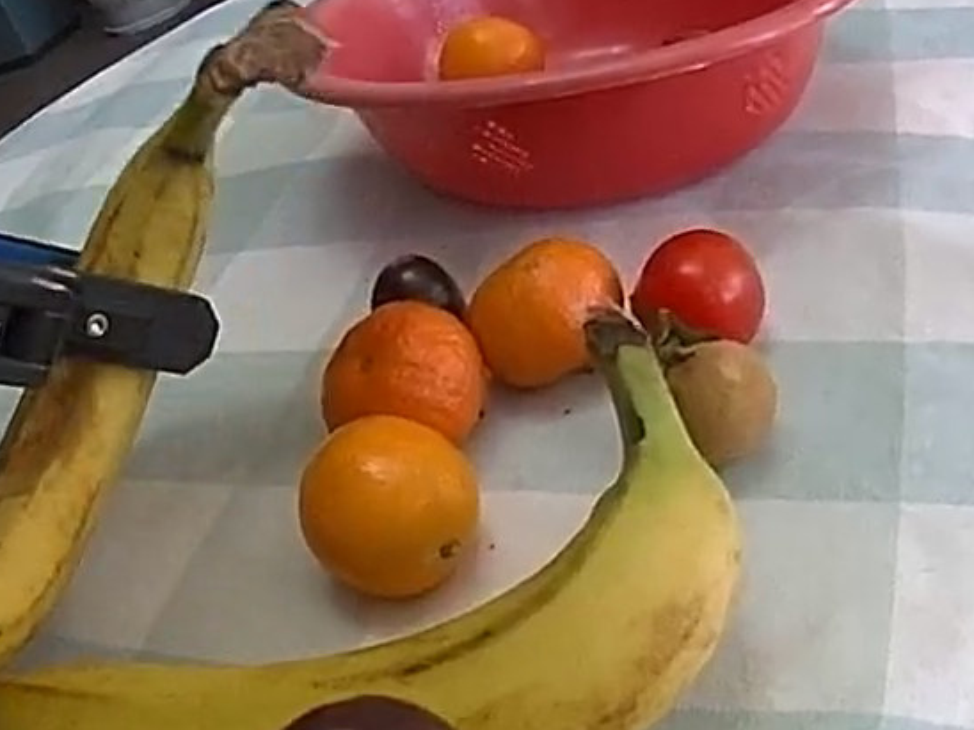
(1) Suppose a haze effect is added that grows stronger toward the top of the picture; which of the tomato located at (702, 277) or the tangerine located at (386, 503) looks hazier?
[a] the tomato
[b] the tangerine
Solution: [a] the tomato
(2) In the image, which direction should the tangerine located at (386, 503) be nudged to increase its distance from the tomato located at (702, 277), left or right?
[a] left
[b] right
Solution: [a] left
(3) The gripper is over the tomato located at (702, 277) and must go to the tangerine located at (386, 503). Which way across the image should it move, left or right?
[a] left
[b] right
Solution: [a] left
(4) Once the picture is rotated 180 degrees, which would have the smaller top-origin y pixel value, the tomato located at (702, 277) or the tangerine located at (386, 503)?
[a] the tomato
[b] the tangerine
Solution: [b] the tangerine
